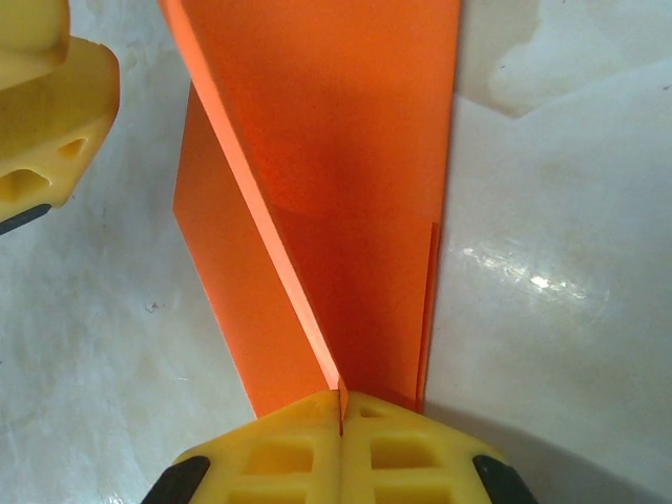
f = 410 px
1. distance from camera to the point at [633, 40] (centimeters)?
7.0 centimeters.
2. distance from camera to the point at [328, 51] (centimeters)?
9.3 centimeters.
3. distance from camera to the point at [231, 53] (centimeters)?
9.0 centimeters.
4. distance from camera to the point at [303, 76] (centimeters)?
9.2 centimeters.
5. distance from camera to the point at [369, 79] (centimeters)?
9.1 centimeters.
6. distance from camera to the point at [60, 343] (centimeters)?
19.6 centimeters.
